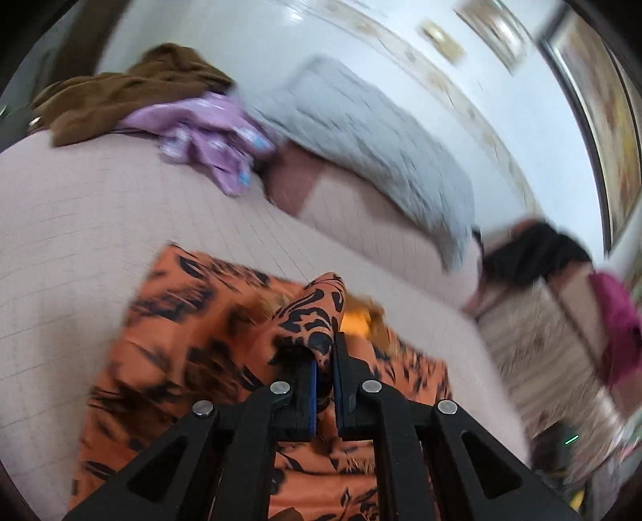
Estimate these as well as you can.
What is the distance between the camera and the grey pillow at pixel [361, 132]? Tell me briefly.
Maybe 40.0 cm.

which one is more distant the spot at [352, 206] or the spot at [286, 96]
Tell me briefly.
The spot at [352, 206] is the farther one.

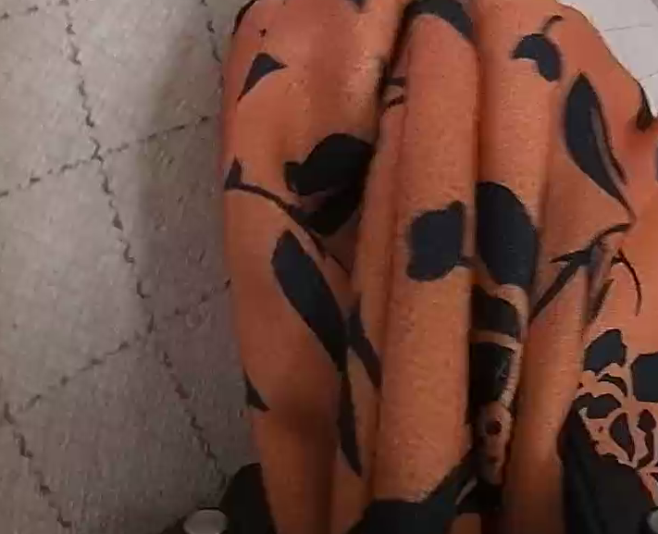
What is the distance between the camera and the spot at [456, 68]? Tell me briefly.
Maybe 8.5 cm.

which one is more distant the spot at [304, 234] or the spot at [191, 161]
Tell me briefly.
The spot at [191, 161] is the farther one.

